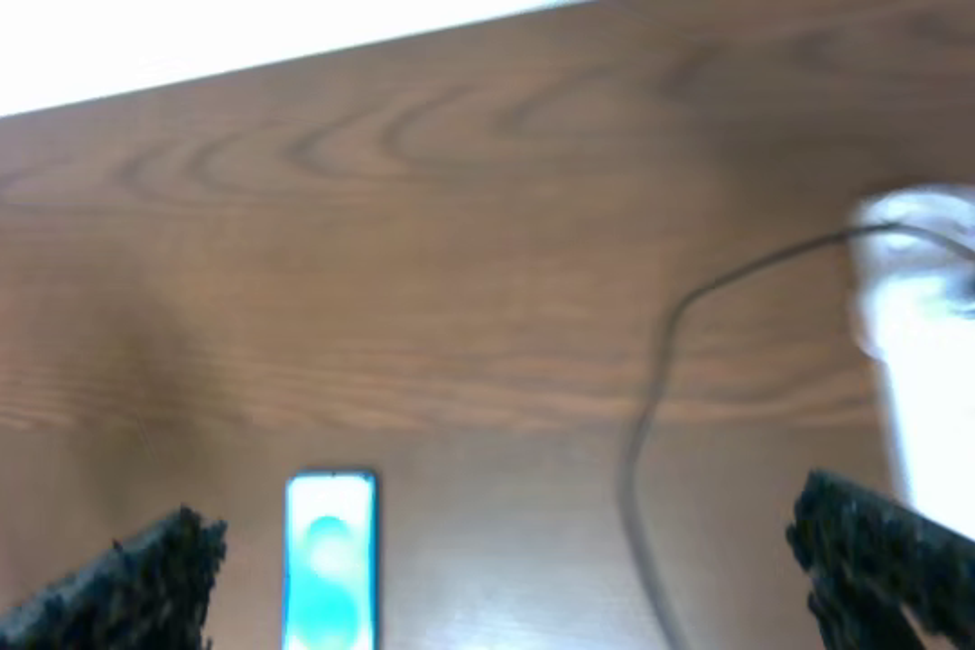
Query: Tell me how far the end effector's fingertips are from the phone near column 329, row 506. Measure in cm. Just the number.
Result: 39.1
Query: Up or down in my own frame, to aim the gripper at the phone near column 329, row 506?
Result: down
